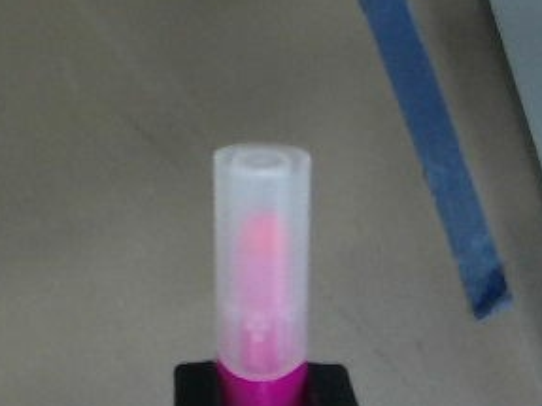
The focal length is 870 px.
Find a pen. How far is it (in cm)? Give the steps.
Position in the image: (259, 180)
Opposite edges: (218, 348), (304, 348)
Span in pixels = 304 − 218 = 86 px
Real span ≈ 1.5 cm
Distance = focal length × real span ÷ span in pixels = 870 × 1.5 ÷ 86 = 15.2 cm
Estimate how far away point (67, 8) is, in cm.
19.5
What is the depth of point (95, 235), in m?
0.211
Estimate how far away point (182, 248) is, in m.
0.211
